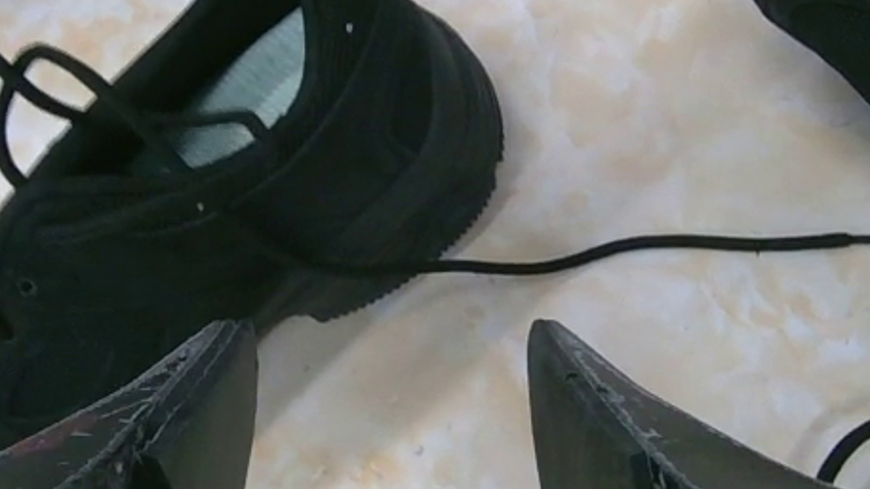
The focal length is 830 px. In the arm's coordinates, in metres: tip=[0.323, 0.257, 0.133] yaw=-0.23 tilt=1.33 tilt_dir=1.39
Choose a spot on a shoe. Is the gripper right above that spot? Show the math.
Shoe: pixel (280, 155)
Going straight down, the gripper lands at: (470, 459)
Gap right in the picture ≈ -0.035 m
Gap up in the picture ≈ 0.064 m
Picture right, in the arm's axes = (cos(yaw), sin(yaw)) = (cos(-0.23), sin(-0.23)) = (0.974, -0.228)
Picture up, in the arm's axes = (-sin(yaw), cos(yaw)) = (0.228, 0.974)
Move = gap right × picture right + gap up × picture up = -0.035 × (0.974, -0.228) + 0.064 × (0.228, 0.974) = (-0.019, 0.070) m
Target = tip + move = (0.323, 0.257) + (-0.019, 0.070) = (0.304, 0.327) m
Length of the move = √((-0.019)² + 0.070²) = 0.073 m
Lined up (within 0.02 m)? 0.073 ≥ 0.02, so no
